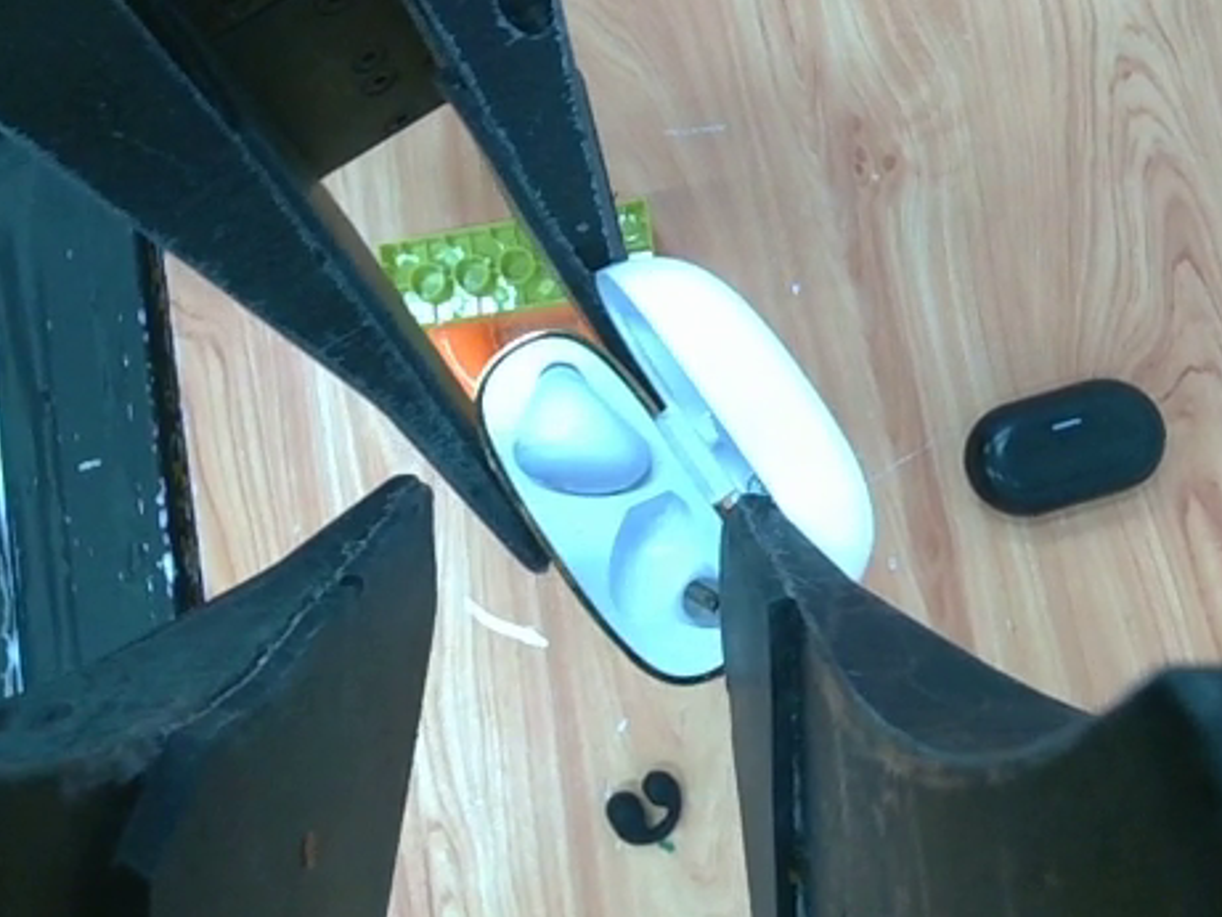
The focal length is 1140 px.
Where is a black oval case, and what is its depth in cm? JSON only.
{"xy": [1064, 449], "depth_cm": 37.9}
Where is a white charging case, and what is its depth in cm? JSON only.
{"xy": [626, 470], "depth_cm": 15.0}
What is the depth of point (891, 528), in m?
0.404
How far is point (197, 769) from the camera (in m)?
0.066
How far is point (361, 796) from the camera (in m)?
0.105
